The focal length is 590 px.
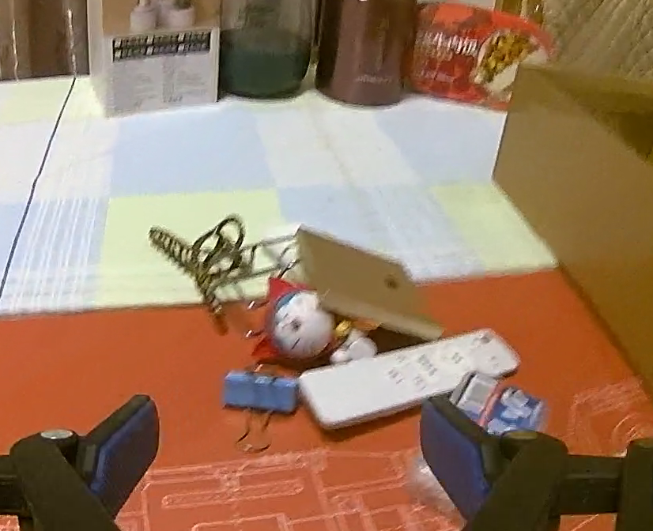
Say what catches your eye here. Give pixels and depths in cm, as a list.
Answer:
- tan flat box [363, 287]: 37.5 cm
- quilted chair [616, 22]: 80.4 cm
- brown canister [371, 22]: 63.9 cm
- white remote [406, 378]: 34.1 cm
- green jar [267, 26]: 62.5 cm
- red snack bag [473, 54]: 71.2 cm

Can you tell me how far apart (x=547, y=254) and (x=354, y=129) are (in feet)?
0.851

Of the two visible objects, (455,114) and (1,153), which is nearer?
(1,153)

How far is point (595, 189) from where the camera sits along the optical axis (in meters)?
0.416

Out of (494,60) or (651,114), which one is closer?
(651,114)

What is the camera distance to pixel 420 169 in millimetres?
582

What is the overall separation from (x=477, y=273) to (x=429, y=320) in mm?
101

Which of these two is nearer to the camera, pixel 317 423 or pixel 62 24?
pixel 317 423

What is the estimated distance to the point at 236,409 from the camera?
0.329 metres

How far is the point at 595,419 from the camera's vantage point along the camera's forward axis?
345 millimetres

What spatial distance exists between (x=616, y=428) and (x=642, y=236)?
0.428 ft

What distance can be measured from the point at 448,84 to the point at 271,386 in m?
0.541

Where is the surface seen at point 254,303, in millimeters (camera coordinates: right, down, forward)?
(-49, 26, 403)

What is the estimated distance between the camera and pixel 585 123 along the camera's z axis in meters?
0.418

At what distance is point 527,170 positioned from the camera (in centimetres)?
51.5

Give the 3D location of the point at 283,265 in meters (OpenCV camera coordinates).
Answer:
(-0.032, 0.000, 0.435)

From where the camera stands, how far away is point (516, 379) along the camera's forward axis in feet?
1.213

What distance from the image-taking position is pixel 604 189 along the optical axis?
0.404 meters
